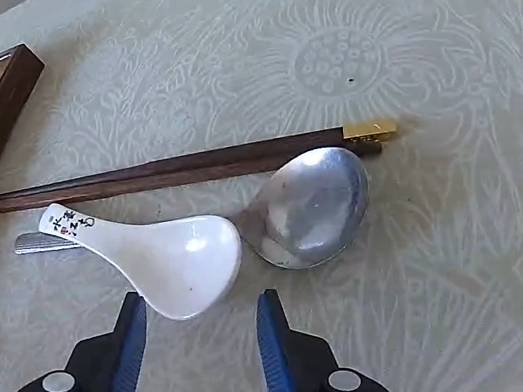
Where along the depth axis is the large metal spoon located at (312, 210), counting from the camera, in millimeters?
137 mm.
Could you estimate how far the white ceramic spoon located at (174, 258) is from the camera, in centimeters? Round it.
17 cm.
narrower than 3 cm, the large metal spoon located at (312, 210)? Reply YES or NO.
NO.
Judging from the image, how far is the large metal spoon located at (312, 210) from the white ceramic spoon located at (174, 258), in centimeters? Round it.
6 cm.
